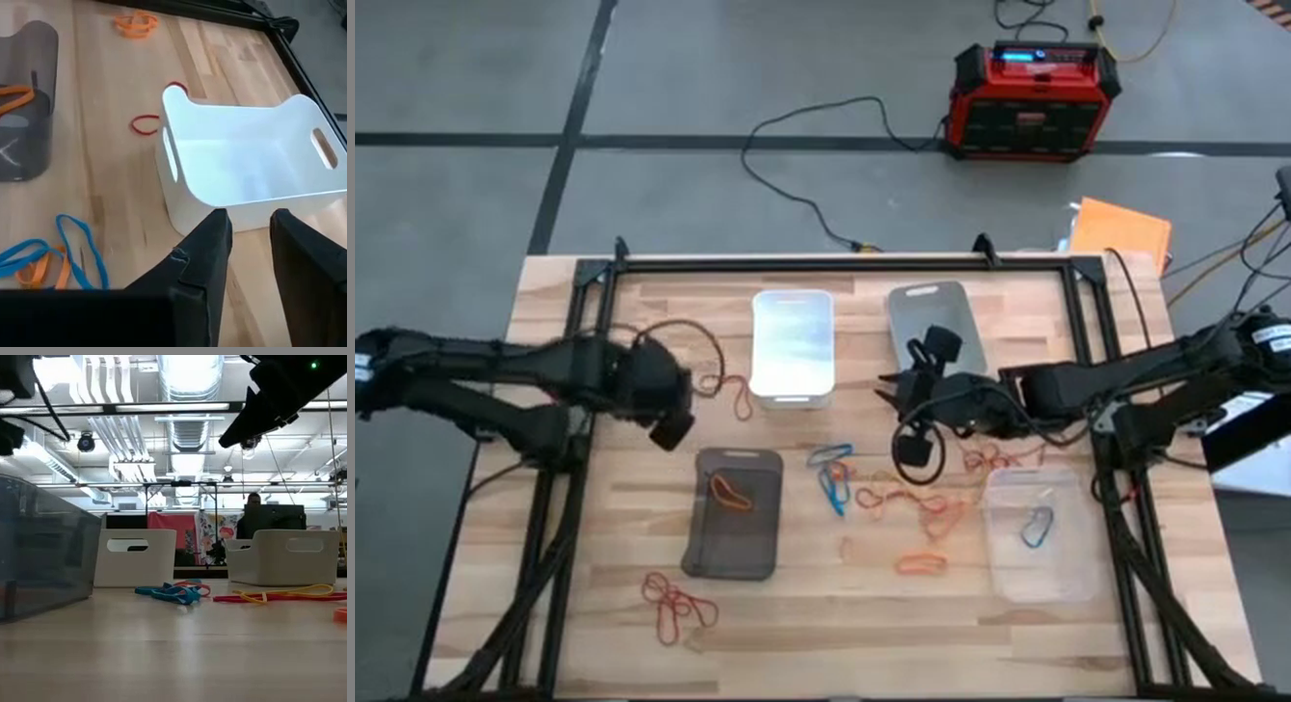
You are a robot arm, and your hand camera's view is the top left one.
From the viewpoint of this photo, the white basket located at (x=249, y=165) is 38.3cm away.
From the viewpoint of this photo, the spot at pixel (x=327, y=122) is 34.7cm away.
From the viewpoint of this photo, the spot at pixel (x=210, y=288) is 6.0cm away.
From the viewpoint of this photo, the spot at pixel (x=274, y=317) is 28.5cm away.
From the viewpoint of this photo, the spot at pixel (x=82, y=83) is 40.1cm away.
